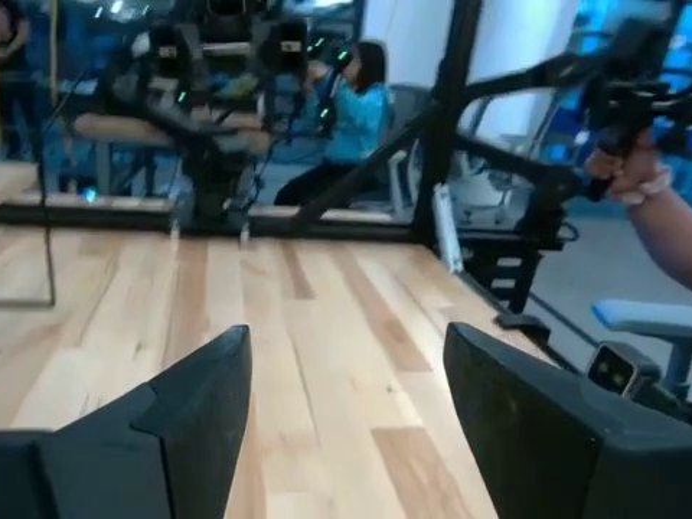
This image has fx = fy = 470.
Between the surface at (482, 414) and the surface at (506, 414), the distance is 0.9 centimeters.
The surface at (28, 225) sits 65.5 centimeters from the camera.
Checking the surface at (408, 32) against the surface at (613, 407), the farther from the camera turns out to be the surface at (408, 32).
From the lens, the surface at (482, 414) is about 9.0 centimeters away.
The surface at (506, 414) sits 8.2 centimeters from the camera.
From the viewpoint of this photo, the surface at (588, 418) is 6.5 centimeters away.
